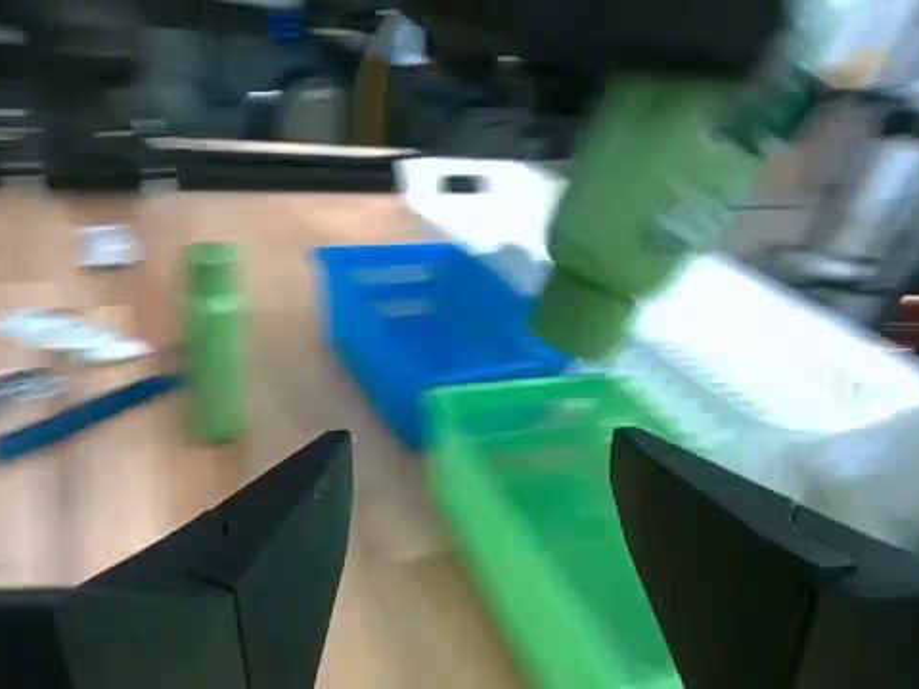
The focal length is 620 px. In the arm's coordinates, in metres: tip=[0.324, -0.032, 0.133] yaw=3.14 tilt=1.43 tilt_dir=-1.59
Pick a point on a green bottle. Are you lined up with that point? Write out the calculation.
Green bottle: at (215, 318)
Spot straight below the gripper: below the picture
Gap right in the picture: about -0.099 m
Gap up in the picture: about 0.160 m
Picture right, in the arm's axes = (cos(yaw), sin(yaw)) = (cos(3.14), sin(3.14)) = (-1.000, 0.002)
Picture up, in the arm's axes = (-sin(yaw), cos(yaw)) = (-0.002, -1.000)
Move = gap right * picture right + gap up * picture up = -0.099 * (-1.000, 0.002) + 0.160 * (-0.002, -1.000) = (0.099, -0.160) m
New position = tip + move = (0.324, -0.032) + (0.099, -0.160) = (0.423, -0.192) m
Distance to move = sqrt(0.099^2 + (-0.160)^2) = 0.188 m
Lined up (within 0.02 m)? 0.188 >= 0.02, so no
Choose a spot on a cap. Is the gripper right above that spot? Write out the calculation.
Cap: at (581, 314)
Spot straight below the gripper: below the picture
Gap right in the picture: about 0.019 m
Gap up in the picture: about 0.033 m
Picture right, in the arm's axes = (cos(yaw), sin(yaw)) = (cos(3.14), sin(3.14)) = (-1.000, 0.002)
Picture up, in the arm's axes = (-sin(yaw), cos(yaw)) = (-0.002, -1.000)
Move = gap right * picture right + gap up * picture up = 0.019 * (-1.000, 0.002) + 0.033 * (-0.002, -1.000) = (-0.019, -0.033) m
New position = tip + move = (0.324, -0.032) + (-0.019, -0.033) = (0.305, -0.065) m
Distance to move = sqrt((-0.019)^2 + (-0.033)^2) = 0.038 m
Lined up (within 0.02 m)? 0.038 >= 0.02, so no
